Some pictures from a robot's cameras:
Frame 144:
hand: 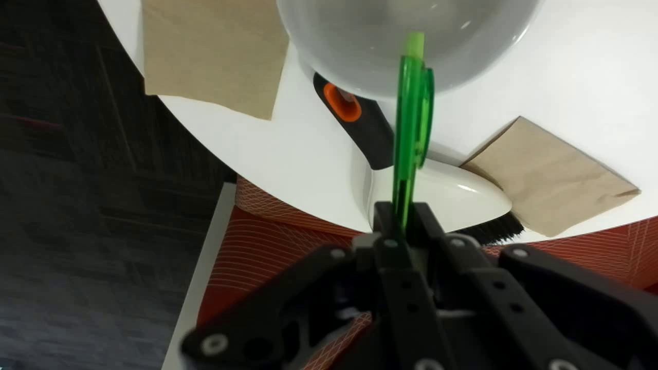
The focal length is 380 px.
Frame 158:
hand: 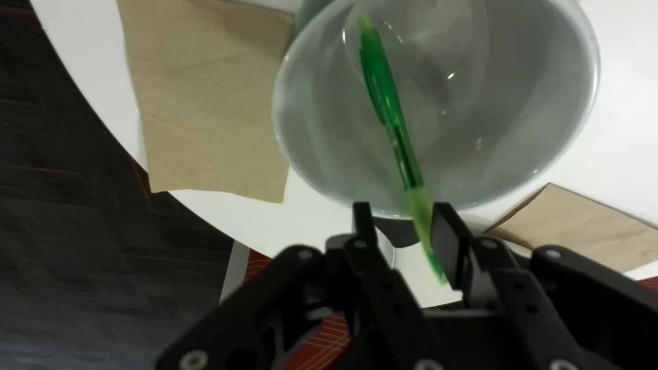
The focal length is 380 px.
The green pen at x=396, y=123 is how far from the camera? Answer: 18.0 cm.
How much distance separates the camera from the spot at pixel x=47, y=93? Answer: 110.2 cm.
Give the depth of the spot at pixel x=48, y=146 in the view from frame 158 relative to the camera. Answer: 127.3 cm.
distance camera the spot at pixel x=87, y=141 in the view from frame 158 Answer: 124.2 cm.
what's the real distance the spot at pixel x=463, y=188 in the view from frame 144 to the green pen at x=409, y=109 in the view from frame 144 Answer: 23.6 cm.
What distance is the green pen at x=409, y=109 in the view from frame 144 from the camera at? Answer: 14.4 cm.
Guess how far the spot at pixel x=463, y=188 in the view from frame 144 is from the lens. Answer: 35.8 cm.
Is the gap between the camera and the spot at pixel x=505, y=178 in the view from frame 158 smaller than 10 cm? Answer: No.
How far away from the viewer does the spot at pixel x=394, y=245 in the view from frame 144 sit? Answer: 12.6 cm.
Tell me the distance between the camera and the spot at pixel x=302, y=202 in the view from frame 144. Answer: 43.7 cm.
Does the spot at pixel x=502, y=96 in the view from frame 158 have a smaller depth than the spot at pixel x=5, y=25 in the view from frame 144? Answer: Yes.
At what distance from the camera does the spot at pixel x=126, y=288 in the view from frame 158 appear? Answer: 208.1 cm.
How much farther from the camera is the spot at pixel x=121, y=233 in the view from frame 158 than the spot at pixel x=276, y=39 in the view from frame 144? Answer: 137.3 cm.
